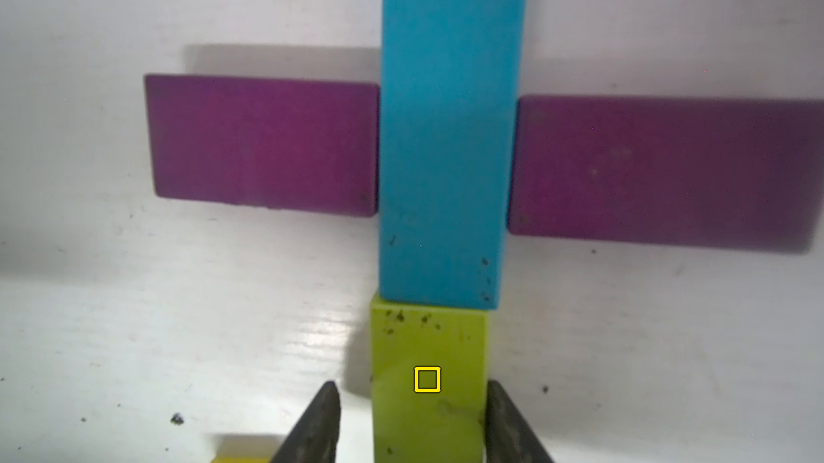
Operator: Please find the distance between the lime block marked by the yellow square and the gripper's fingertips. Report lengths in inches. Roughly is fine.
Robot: 1 in, roughly.
